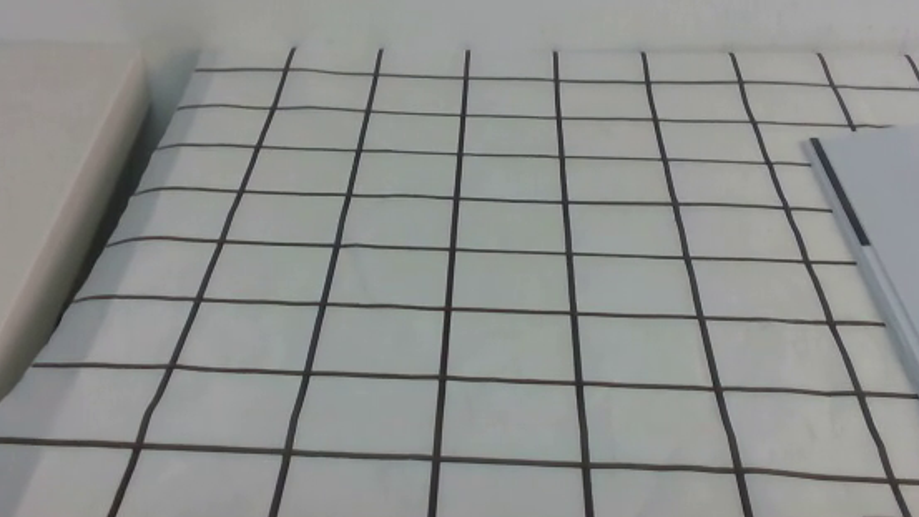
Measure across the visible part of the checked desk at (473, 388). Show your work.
True size ≈ 32.4 cm
Edges: (15, 388), (913, 388)
Size in pixels = 913 - 15 = 898 px
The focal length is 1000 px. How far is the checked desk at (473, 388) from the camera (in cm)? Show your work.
Distance = focal length · true size / size in pixels = 1000 · 32.4 / 898 = 36.1 cm
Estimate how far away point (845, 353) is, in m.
0.380
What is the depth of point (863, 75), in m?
0.556
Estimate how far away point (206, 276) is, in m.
0.417
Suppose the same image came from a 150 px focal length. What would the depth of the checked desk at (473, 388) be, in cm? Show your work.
Distance = focal length · true size / size in pixels = 150 · 32.4 / 898 = 5.4 cm
